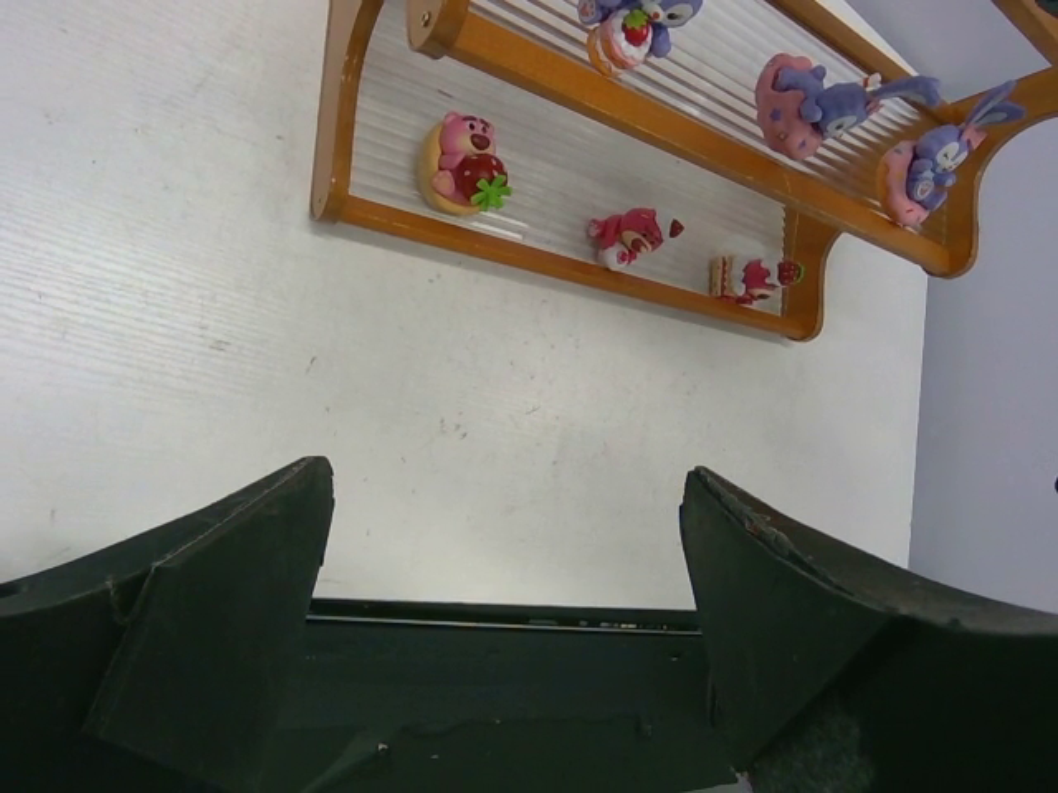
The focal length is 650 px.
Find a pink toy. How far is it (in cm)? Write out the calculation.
Location: (630, 235)
Endpoints: (598, 247), (681, 225)
Span in the image = √((681 - 598)² + (247 - 225)²) = 86 px
Actual span ≈ 6.3 cm
Depth = focal length · actual span / span in the image = 650 · 6.3 / 86 = 47.6 cm
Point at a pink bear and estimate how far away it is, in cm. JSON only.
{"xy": [465, 136], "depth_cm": 39.7}
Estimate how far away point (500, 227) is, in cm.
46.6
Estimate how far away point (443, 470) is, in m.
0.442
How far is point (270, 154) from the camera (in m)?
0.380
